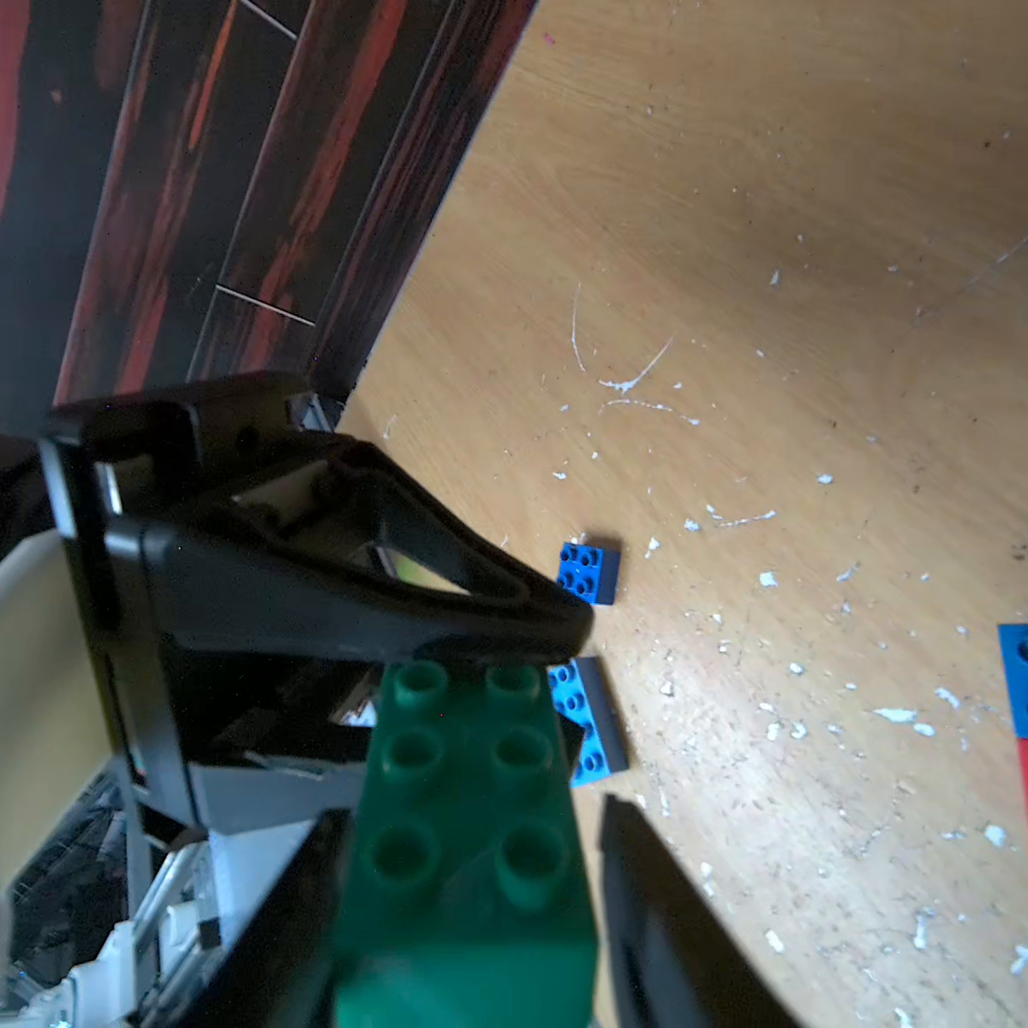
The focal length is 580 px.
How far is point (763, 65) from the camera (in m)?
0.33
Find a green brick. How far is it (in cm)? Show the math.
Pixel: (458, 892)
Edge pixels: (347, 844), (580, 844)
Size in the image = 580 - 347 = 233 px
Real size ~ 3.1 cm
Distance from the camera = focal length * real size / size in the image = 580 * 3.1 / 233 = 7.7 cm
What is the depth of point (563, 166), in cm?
44.2
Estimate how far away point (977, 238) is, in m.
0.24
